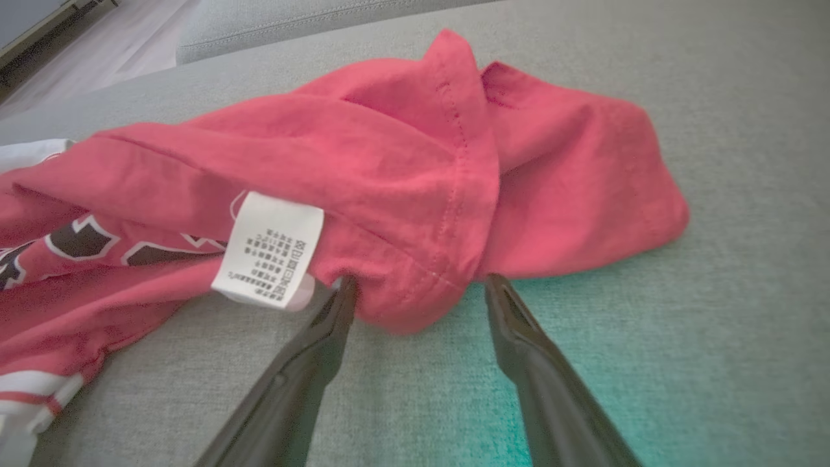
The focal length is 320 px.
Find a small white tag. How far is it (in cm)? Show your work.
Location: (275, 234)
Edge pixels: (250, 302), (287, 201)
Apparent size = sqrt((287 - 250)^2 + (302 - 201)^2) = 108 px
True size: about 3.3 cm
Depth = focal length * true size / apparent size = 320 * 3.3 / 108 = 9.8 cm
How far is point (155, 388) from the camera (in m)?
0.128
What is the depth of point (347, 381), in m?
0.117
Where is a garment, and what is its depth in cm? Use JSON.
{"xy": [476, 172], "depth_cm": 11.4}
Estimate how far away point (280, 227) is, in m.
0.101
